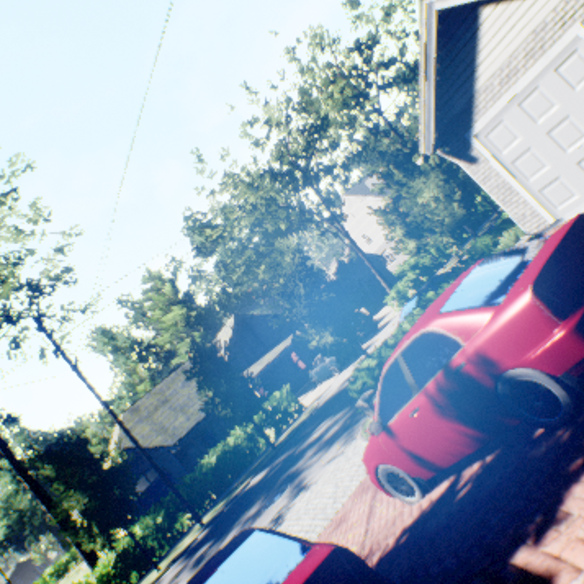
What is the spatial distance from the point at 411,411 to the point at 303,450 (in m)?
15.2

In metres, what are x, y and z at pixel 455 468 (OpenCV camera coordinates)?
(2.12, 2.28, 6.99)

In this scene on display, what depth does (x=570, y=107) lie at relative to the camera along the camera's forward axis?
11.0 metres

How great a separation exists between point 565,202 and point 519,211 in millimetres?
1116

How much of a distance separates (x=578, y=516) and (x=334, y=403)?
827 inches

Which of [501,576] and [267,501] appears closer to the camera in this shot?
[501,576]

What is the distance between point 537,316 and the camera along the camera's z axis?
464 centimetres

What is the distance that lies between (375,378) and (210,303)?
65.2m

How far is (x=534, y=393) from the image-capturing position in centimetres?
506

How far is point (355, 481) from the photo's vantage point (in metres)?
13.0

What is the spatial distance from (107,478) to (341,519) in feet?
46.4

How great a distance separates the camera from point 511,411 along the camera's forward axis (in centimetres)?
533

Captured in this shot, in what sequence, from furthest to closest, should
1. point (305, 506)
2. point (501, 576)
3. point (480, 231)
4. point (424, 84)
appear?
1. point (480, 231)
2. point (305, 506)
3. point (424, 84)
4. point (501, 576)

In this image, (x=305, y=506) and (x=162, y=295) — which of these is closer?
(x=305, y=506)

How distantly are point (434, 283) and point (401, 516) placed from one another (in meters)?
14.0

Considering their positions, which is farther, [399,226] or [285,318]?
[399,226]

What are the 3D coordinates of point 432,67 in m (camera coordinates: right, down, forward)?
(3.25, -5.21, 11.90)

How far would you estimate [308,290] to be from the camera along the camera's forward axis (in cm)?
1713

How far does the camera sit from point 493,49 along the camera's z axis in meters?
11.3

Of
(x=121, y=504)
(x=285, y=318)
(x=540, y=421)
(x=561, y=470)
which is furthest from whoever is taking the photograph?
(x=121, y=504)

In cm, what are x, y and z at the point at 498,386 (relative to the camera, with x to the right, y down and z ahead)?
(203, 92, 526)

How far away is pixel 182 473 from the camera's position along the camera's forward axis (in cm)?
3482

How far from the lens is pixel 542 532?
4.05 meters
